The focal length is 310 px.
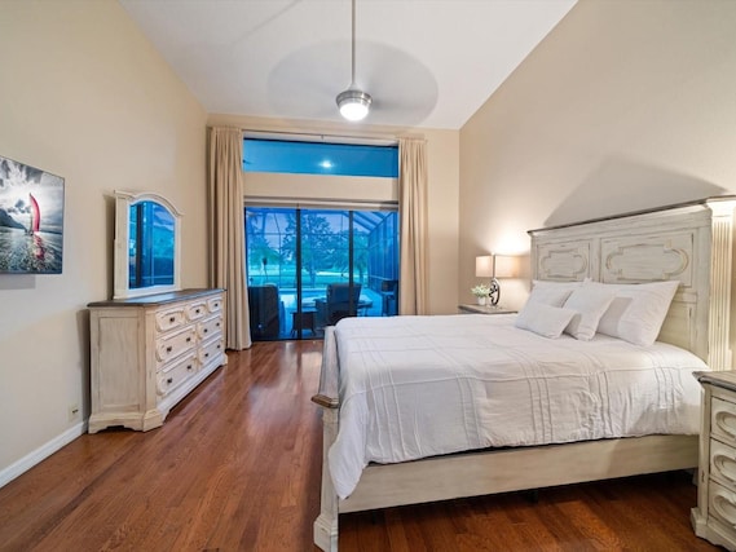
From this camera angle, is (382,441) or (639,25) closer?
(382,441)

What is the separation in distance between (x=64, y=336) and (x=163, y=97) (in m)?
2.57

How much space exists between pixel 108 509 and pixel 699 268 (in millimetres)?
3326

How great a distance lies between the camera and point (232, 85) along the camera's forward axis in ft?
12.5

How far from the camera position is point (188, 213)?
390 cm

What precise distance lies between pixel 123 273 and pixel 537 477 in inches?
123

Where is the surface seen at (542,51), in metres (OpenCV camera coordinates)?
(1.70, -2.19, 3.03)

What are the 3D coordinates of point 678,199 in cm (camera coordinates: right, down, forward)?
(190, -47, 189)

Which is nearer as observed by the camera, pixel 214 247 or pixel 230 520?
pixel 230 520

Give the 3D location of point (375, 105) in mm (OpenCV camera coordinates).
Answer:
(103, -2245, 4120)

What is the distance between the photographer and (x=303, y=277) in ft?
16.4

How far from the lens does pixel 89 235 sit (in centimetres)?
231

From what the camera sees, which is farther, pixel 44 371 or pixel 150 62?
pixel 150 62

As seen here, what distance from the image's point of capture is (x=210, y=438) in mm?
2162

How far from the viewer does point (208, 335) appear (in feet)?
11.1

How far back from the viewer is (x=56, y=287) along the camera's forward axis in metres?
2.03

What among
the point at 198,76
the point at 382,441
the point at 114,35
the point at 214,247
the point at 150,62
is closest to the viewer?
the point at 382,441

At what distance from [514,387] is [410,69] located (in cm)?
344

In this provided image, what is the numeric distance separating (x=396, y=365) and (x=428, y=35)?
312 cm

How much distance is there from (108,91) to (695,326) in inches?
169

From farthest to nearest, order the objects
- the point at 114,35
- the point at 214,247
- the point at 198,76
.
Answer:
1. the point at 214,247
2. the point at 198,76
3. the point at 114,35

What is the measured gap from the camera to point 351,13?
2731 mm

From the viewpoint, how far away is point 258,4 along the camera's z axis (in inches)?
104
